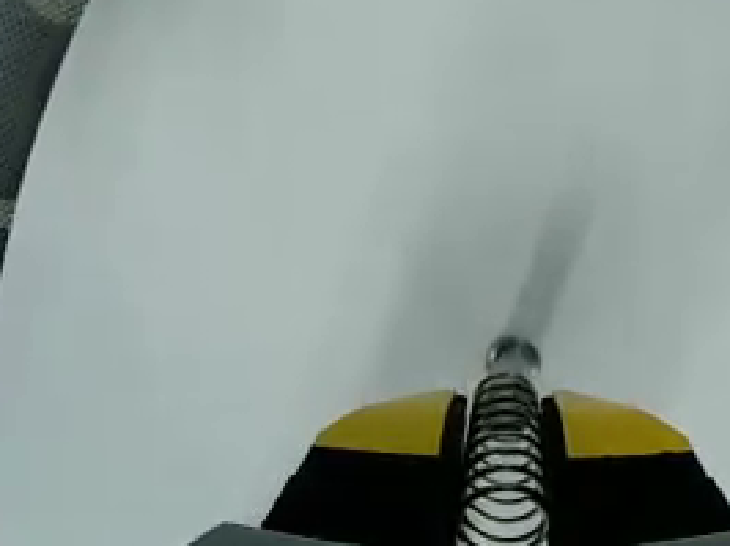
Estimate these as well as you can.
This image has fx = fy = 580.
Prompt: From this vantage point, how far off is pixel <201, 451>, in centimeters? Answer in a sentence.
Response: In this image, the depth of pixel <201, 451> is roughly 21.6 centimeters.

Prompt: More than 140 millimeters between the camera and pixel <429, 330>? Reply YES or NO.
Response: YES

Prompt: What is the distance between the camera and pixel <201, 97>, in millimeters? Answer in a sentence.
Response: Pixel <201, 97> appears at a camera distance of 208 millimeters.

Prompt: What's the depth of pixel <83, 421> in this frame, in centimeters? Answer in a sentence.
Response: From the lens, pixel <83, 421> is about 23.3 centimeters away.

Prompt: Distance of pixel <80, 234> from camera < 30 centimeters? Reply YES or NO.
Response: YES

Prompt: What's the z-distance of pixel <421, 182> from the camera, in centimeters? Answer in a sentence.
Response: In camera coordinates, pixel <421, 182> has a depth of 18.6 centimeters.

